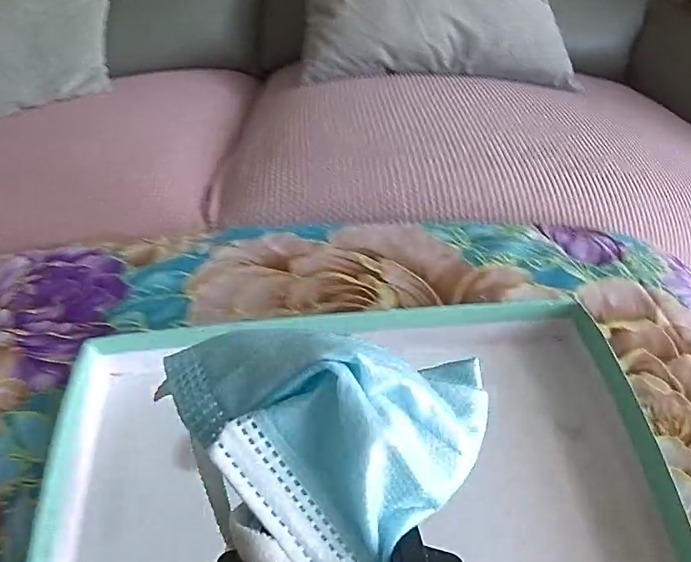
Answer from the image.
> By how much does the camera's distance to the turquoise floral bedspread @ [406, 270] exceed its distance to the point at [680, 433]? Give it in inches. Format: JSON
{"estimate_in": 4.7}
> How big is the depth gap between the point at [341, 290] and the point at [104, 459]? Give it in inches. Format: JSON
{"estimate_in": 4.0}
> Range to the point at [472, 407]? Give it in inches. Format: JSON
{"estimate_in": 4.1}
> which one is more distant the point at [607, 255] or the crumpled blue face mask @ [341, 443]
Format: JSON
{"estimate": "point at [607, 255]"}
> Estimate the camera's range to the point at [59, 140]. Give it in inches. Format: JSON
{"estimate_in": 22.7}
> If I'm looking through this camera, how far away is the point at [596, 94]? Give it in inches. Format: JSON
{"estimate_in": 27.4}
